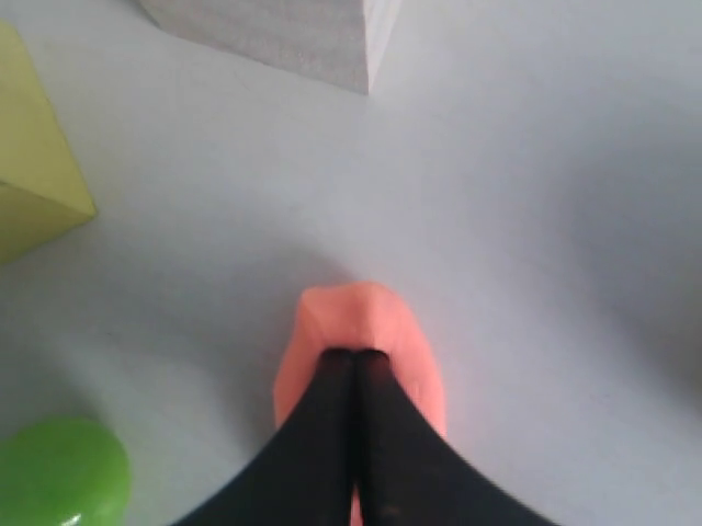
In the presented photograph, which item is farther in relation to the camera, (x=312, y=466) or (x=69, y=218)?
(x=69, y=218)

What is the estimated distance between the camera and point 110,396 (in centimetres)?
13.7

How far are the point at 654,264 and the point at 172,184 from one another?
0.123m

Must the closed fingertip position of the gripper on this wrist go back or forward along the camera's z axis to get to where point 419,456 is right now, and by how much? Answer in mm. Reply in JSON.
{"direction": "back", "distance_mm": 44}

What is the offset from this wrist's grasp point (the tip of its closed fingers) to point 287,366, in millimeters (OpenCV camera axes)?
(-16, -4, 8)

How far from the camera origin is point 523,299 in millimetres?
133

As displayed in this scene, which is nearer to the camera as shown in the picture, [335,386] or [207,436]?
[335,386]

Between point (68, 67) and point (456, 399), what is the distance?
135 millimetres

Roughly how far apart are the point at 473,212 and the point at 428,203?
0.038 feet

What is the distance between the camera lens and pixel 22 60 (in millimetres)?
145

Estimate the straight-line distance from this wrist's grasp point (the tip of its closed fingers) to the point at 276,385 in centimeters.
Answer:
2.2

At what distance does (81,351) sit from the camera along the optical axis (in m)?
0.139

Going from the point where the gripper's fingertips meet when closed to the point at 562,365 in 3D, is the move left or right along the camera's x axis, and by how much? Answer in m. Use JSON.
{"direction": "right", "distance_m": 0.050}

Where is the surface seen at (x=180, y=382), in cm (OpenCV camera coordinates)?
(-4.2, 3.5, 13.6)

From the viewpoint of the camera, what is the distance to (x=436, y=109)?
0.462 feet

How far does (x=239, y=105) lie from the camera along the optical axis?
0.145 m

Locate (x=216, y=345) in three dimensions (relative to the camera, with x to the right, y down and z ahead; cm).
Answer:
(-3.4, 2.6, 13.7)

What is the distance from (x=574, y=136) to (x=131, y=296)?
120 mm

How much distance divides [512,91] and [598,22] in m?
0.029

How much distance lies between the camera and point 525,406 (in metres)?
0.130

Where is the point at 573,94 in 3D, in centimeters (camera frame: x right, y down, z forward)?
(5.7, -3.8, 13.9)

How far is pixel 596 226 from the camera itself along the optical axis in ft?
0.441

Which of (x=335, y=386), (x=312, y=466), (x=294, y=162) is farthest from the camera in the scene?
(x=294, y=162)

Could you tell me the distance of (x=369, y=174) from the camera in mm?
140

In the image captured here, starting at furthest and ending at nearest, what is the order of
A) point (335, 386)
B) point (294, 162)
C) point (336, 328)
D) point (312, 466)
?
point (294, 162) > point (336, 328) > point (335, 386) > point (312, 466)

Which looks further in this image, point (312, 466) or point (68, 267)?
point (68, 267)

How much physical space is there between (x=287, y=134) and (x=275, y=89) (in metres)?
0.013
